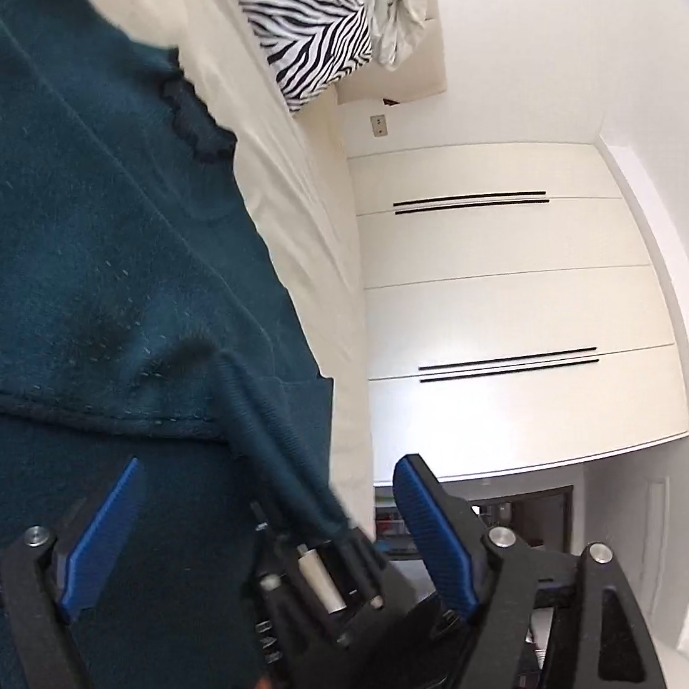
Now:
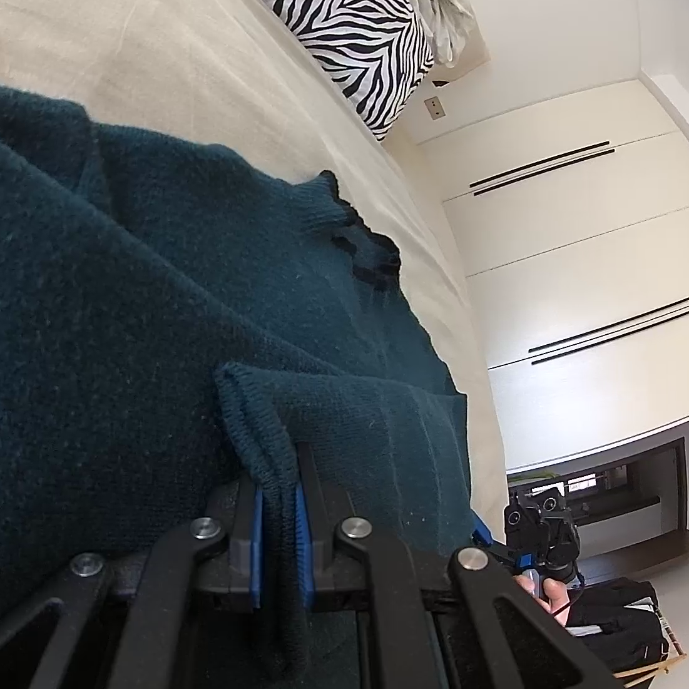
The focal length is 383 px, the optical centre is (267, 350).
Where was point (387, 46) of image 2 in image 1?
[323, 27]
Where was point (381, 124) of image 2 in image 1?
[297, 96]
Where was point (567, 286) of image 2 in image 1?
[471, 315]
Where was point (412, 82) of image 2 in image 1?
[341, 67]
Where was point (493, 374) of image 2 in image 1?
[375, 385]
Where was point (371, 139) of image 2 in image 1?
[278, 99]
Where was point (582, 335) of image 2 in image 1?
[477, 363]
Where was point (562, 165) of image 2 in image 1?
[493, 204]
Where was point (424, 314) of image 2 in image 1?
[274, 240]
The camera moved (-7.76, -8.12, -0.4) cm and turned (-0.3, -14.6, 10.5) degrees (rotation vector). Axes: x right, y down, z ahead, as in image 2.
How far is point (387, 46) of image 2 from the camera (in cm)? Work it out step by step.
Match in image 1: (323, 27)
Lens distortion: too large to triangulate
Estimated depth: about 41.4 cm
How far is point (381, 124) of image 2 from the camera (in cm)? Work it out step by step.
Match in image 1: (297, 96)
Lens distortion: too large to triangulate
Estimated depth: about 50.6 cm
